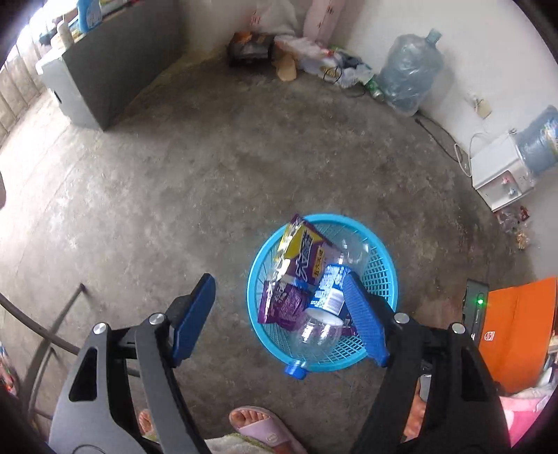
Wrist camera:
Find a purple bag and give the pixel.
289,304
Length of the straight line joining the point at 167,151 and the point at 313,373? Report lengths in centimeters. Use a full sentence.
The actual distance between the point at 167,151 and the point at 313,373 is close to 76.2 centimetres.
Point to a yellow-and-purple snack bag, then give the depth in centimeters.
307,251, 32.8 centimetres
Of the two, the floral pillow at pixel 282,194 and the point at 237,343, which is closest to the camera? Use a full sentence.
I'd need a view that shows the floral pillow, and this one doesn't.
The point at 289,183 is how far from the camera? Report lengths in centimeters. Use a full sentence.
The distance between the lens and the point at 289,183 is 60.3 centimetres.
